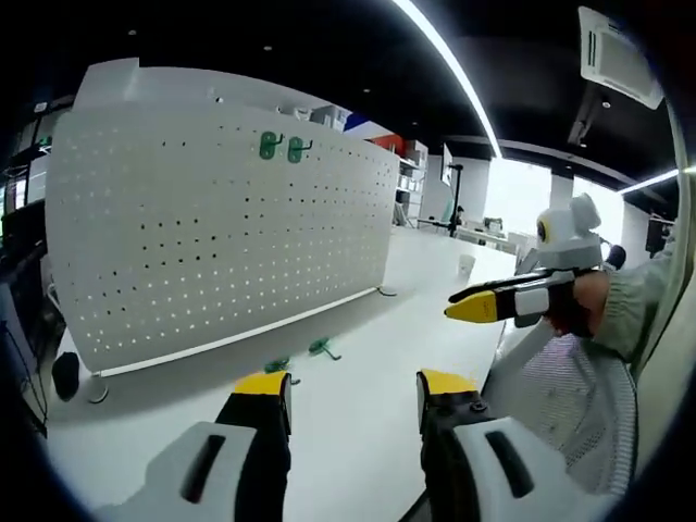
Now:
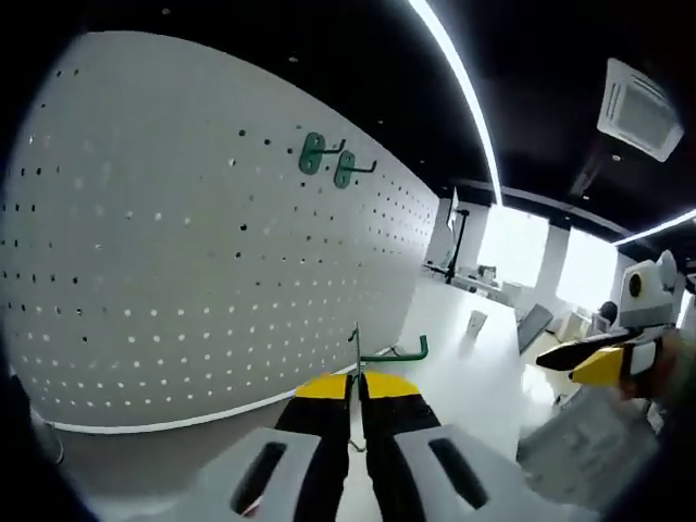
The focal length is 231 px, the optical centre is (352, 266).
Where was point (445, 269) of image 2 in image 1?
[446, 222]
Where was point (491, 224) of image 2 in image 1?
[492, 177]
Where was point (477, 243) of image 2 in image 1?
[482, 196]
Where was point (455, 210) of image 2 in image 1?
[448, 166]
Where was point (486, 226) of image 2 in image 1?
[489, 180]
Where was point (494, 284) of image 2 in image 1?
[500, 235]
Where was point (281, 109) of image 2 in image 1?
[241, 122]
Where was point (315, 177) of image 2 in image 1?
[273, 160]
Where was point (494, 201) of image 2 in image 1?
[493, 155]
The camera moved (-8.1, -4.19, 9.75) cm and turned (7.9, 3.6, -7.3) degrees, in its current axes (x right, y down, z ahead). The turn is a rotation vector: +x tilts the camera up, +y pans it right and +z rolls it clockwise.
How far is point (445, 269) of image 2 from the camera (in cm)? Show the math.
Same point in image 1: (446, 222)
Lens distortion: too large to triangulate
Depth by eye ≈ 214.4 cm
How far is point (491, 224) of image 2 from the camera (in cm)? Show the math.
Same point in image 1: (492, 177)
Lens distortion: too large to triangulate
Depth by eye ≈ 483.7 cm
